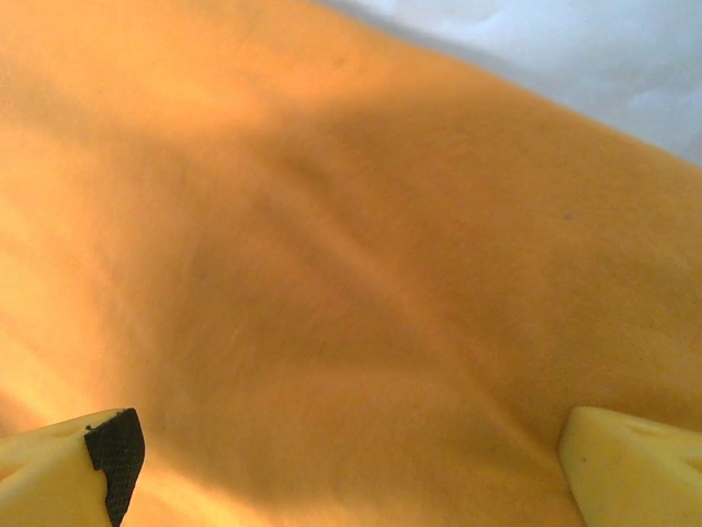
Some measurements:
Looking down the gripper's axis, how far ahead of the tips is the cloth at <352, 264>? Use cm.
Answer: Something like 2.6 cm.
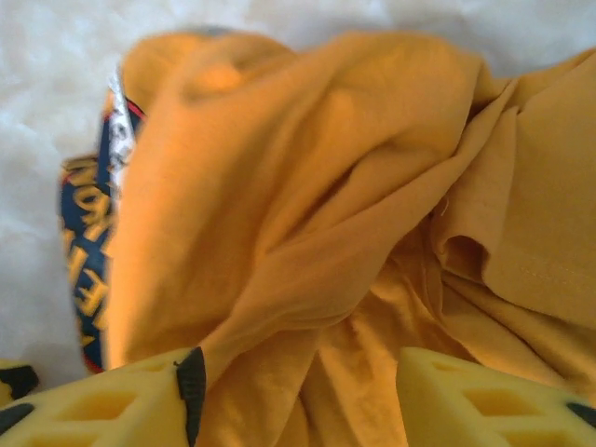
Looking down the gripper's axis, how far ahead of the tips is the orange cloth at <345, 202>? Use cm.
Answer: Something like 4.6 cm.
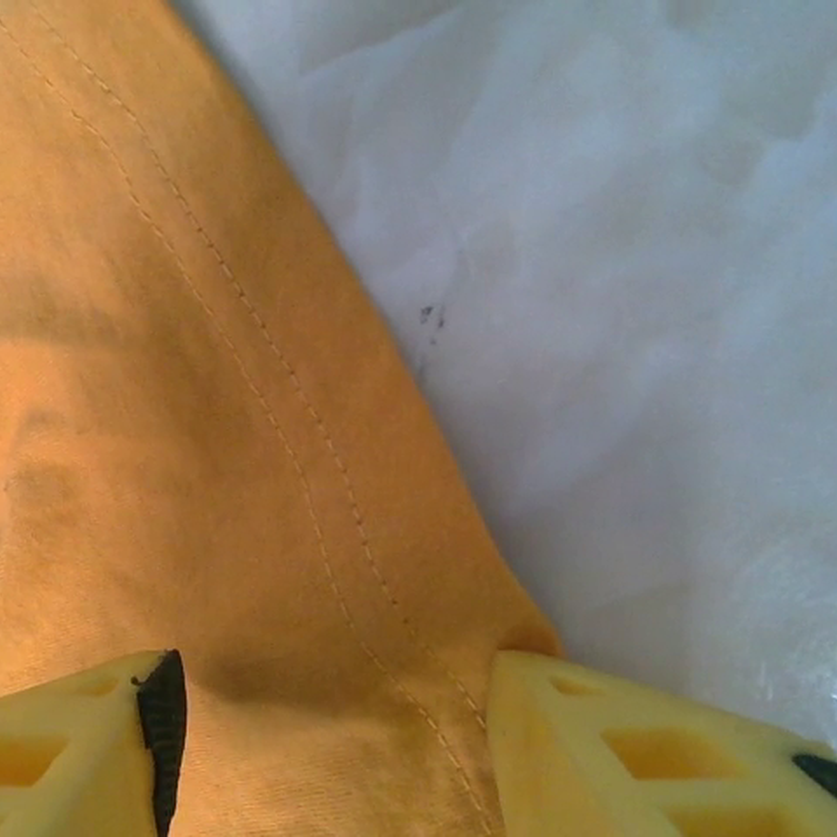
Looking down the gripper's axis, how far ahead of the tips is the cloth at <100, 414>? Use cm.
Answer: Something like 3.5 cm.
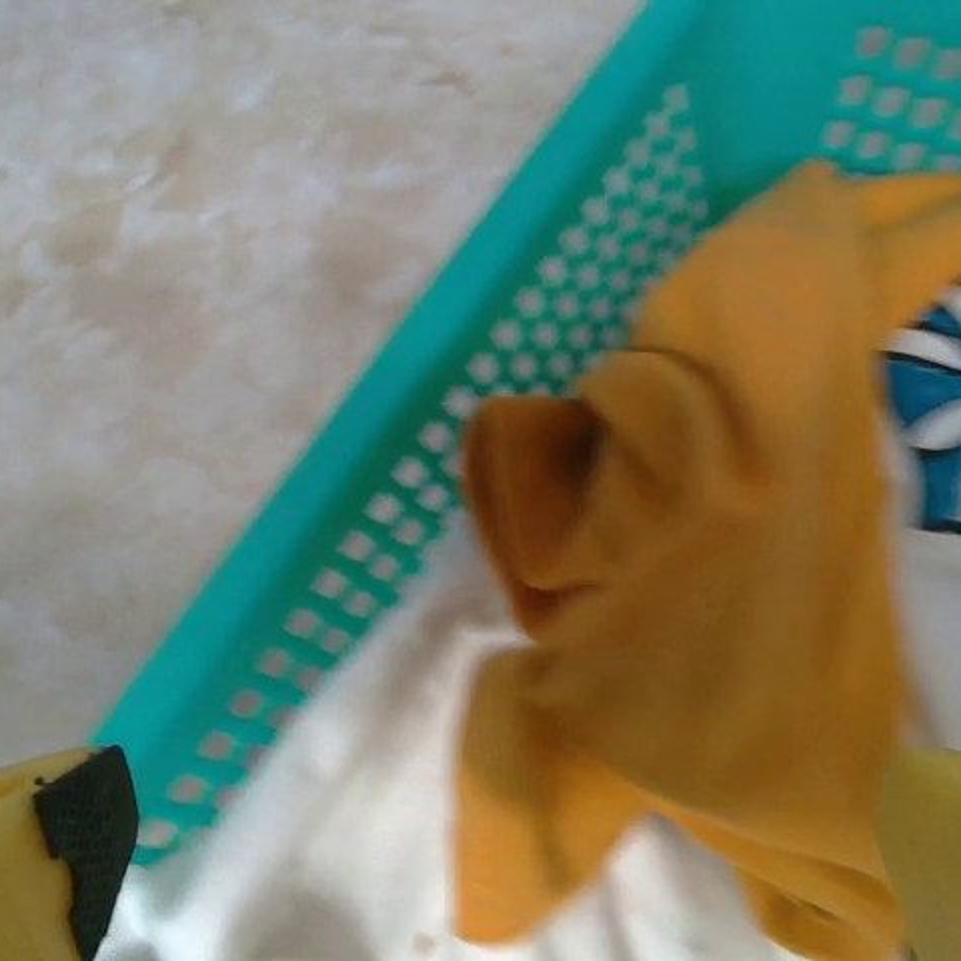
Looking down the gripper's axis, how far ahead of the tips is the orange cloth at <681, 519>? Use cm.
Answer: Something like 7.7 cm.
